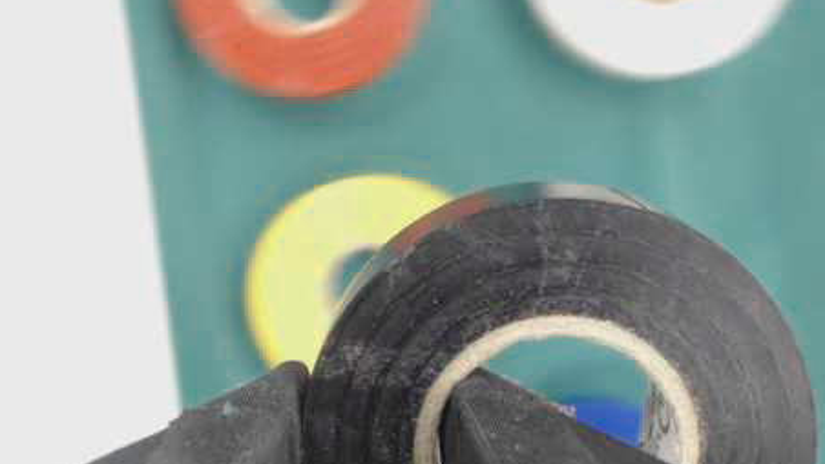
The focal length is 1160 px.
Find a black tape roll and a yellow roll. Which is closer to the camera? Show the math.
Black tape roll: pixel (532, 260), depth ≈ 13.6 cm
Yellow roll: pixel (342, 218), depth ≈ 36.2 cm
Comparison: 13.6 < 36.2
Answer: black tape roll
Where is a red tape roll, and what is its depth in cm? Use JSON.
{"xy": [281, 53], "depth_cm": 35.8}
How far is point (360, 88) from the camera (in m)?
0.38
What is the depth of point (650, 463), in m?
0.12
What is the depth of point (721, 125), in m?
0.37
